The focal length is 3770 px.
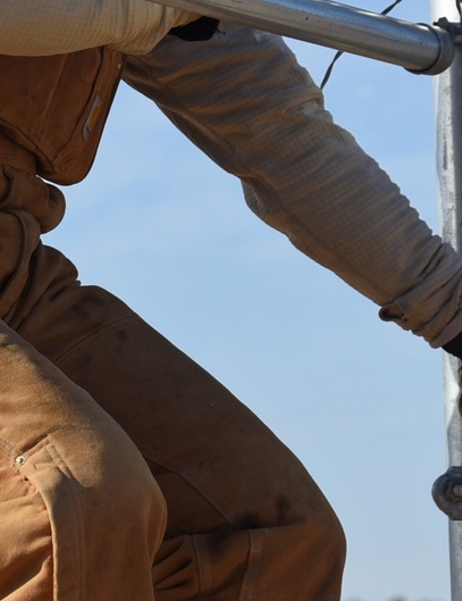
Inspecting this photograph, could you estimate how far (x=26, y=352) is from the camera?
4.75m

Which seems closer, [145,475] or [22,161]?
[145,475]

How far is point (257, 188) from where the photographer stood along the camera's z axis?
21.6 feet

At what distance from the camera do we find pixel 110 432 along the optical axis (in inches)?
182

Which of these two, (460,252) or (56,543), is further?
(460,252)

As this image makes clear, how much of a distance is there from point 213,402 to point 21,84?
0.61 m

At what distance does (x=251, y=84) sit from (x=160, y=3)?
1716mm

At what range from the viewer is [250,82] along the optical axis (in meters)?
6.48

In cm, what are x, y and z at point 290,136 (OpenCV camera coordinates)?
(10, -28, 646)

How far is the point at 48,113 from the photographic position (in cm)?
563

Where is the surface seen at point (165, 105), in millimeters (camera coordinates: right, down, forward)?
(-116, -343, 6621)

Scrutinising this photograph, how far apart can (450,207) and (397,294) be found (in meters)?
0.35

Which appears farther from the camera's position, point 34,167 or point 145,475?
point 34,167

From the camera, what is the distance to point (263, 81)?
648 centimetres

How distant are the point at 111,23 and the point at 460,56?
82 cm

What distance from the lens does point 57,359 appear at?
18.9ft

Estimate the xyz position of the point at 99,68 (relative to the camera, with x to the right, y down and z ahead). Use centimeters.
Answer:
(-20, -36, 579)

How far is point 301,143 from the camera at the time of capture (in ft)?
21.2

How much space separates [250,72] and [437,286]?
81cm

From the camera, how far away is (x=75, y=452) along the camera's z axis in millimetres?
4503

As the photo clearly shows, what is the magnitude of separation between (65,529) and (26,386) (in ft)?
0.96
